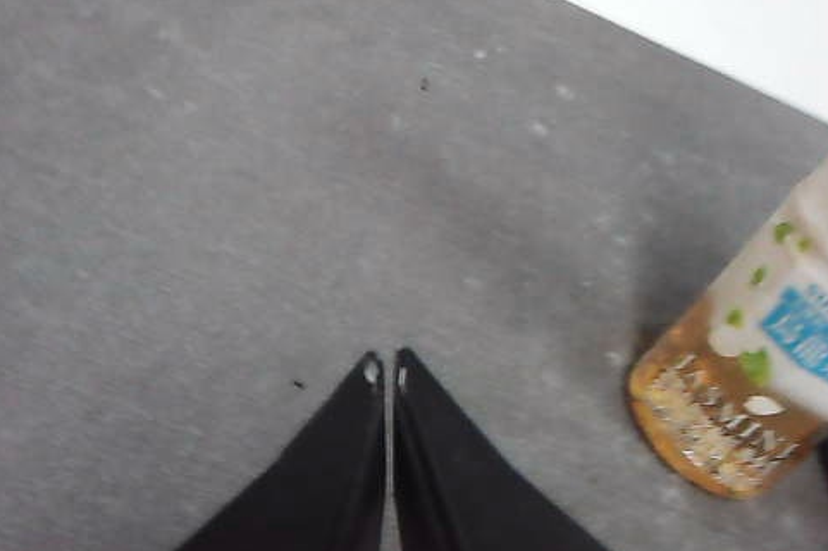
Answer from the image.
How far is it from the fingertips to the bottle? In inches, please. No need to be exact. About 7 inches.
